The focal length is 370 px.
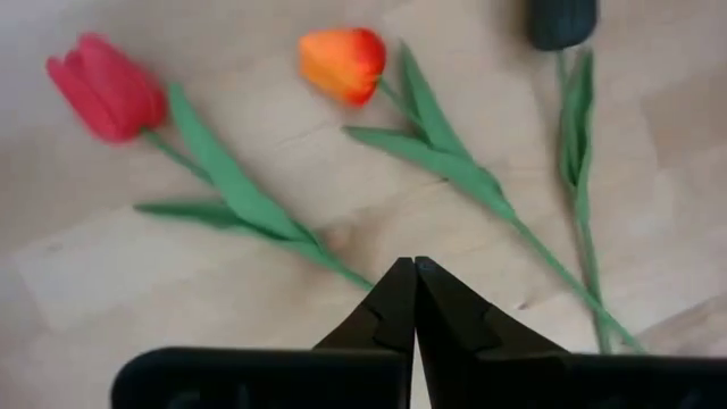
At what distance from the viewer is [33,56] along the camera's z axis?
0.603ft

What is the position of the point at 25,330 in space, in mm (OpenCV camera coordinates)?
(-183, 65, 196)

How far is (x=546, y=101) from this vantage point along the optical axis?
0.227 m

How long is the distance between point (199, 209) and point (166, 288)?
0.049 m

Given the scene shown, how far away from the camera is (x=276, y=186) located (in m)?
0.209

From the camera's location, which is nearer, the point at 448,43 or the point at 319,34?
the point at 319,34

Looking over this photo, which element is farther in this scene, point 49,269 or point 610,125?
point 610,125

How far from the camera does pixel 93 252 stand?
0.197 metres

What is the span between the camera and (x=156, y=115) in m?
0.187

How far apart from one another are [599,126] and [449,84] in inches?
4.11

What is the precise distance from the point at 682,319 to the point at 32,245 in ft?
1.354

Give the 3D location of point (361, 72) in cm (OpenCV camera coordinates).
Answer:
(-0.2, -6.8, 18.3)

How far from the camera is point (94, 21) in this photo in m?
0.187

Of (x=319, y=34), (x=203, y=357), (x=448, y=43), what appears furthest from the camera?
(x=448, y=43)

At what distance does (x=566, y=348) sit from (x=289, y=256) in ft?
0.642

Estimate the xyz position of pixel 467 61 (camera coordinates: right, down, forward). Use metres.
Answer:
(0.060, -0.087, 0.219)

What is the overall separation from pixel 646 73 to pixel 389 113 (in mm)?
173

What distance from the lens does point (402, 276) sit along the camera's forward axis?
8.8 centimetres

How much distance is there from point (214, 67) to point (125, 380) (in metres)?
0.195

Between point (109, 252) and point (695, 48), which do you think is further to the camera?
point (695, 48)

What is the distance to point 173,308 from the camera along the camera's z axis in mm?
207

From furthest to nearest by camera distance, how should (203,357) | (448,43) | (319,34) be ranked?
(448,43)
(319,34)
(203,357)

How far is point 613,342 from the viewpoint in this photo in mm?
253
